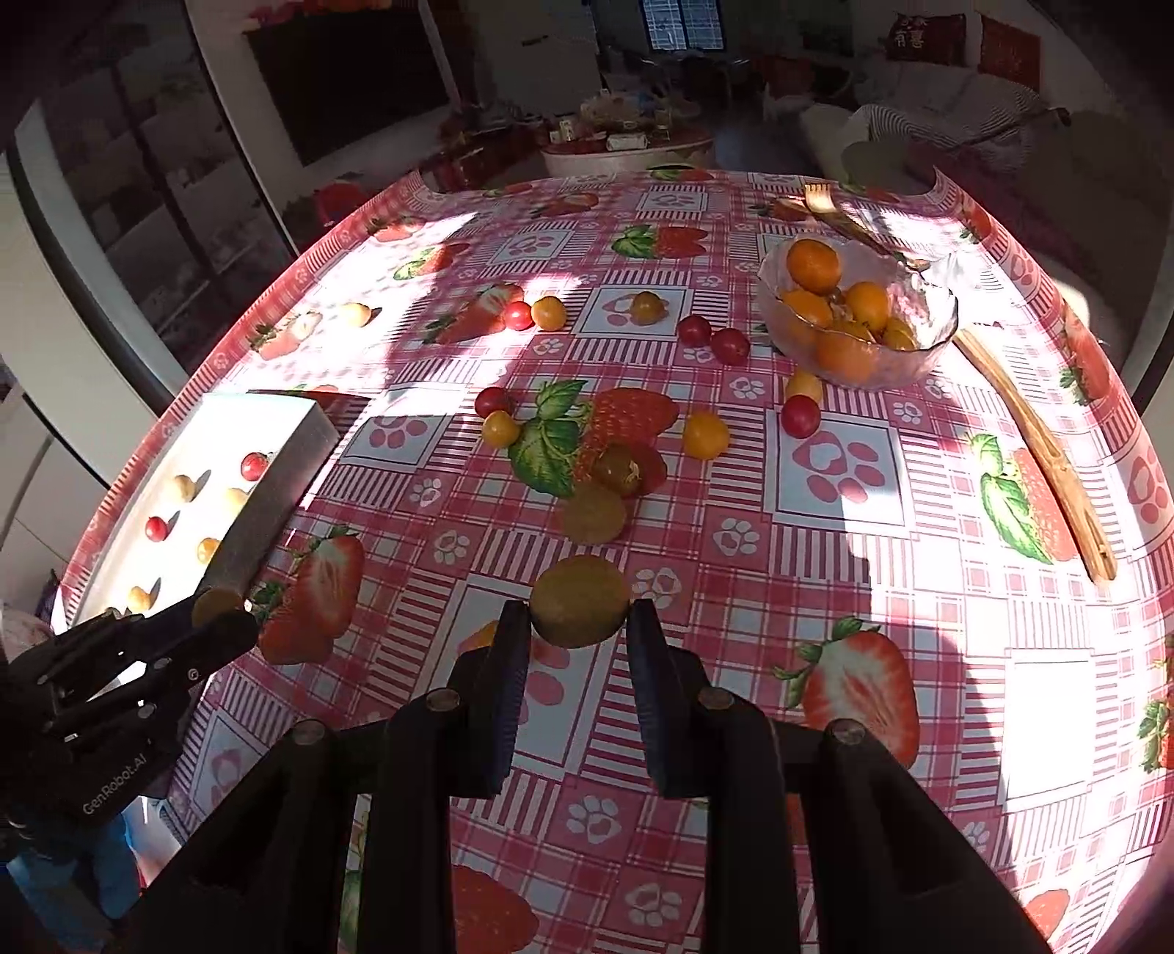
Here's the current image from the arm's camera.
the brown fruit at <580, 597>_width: 0.025 meters
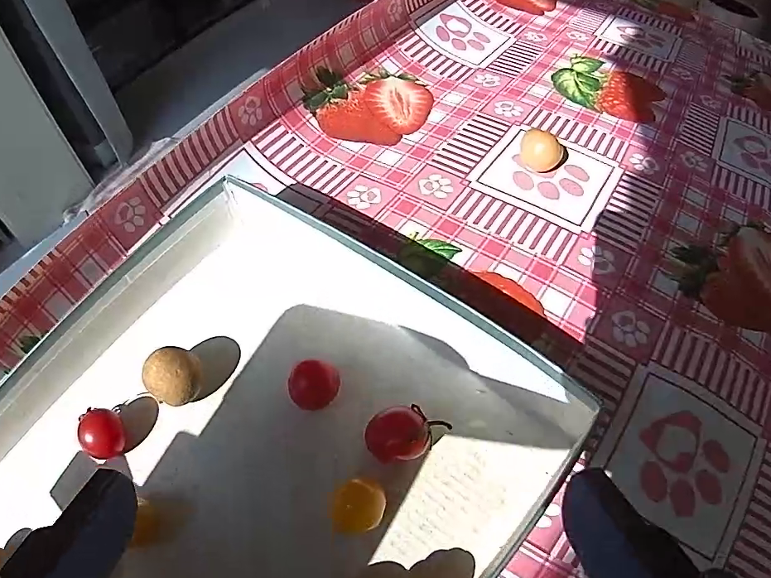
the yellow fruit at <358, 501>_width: 0.019 meters
